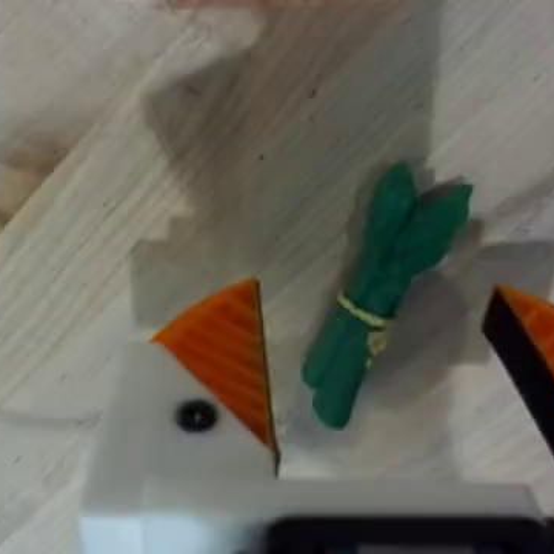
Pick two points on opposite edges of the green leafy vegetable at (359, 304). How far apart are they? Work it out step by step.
Actual size: about 8.7 cm
Edge pixels: (311, 388), (426, 192)
Size in the image = sqrt((426 - 311)^2 + (388 - 192)^2) = 227 px
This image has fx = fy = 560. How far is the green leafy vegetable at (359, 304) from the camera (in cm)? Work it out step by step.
Distance from the camera = focal length * actual size / size in the image = 560 * 8.7 / 227 = 21.5 cm
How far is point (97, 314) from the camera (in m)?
0.219
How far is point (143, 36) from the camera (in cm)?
17.7
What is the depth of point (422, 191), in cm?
20.6
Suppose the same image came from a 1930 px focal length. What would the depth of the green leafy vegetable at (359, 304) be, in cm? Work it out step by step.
Distance from the camera = focal length * actual size / size in the image = 1930 * 8.7 / 227 = 74.0 cm
